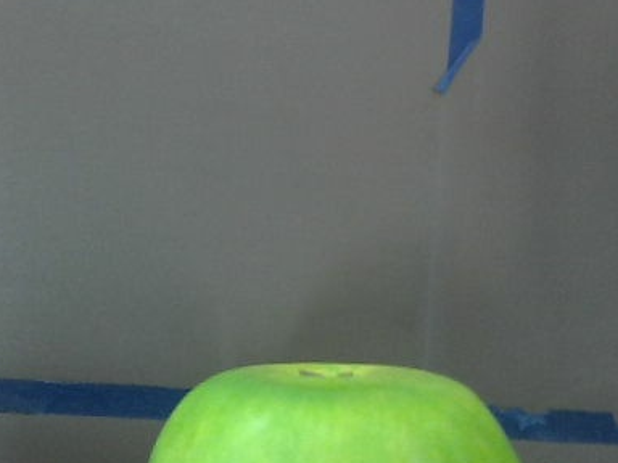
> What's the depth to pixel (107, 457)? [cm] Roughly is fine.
around 22 cm
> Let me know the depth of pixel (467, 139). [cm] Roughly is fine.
around 23 cm
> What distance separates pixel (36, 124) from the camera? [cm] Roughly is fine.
around 22 cm
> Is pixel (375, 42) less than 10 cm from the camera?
no
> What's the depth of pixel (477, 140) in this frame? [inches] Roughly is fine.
around 9 in
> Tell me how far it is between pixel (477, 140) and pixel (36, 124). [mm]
around 133 mm
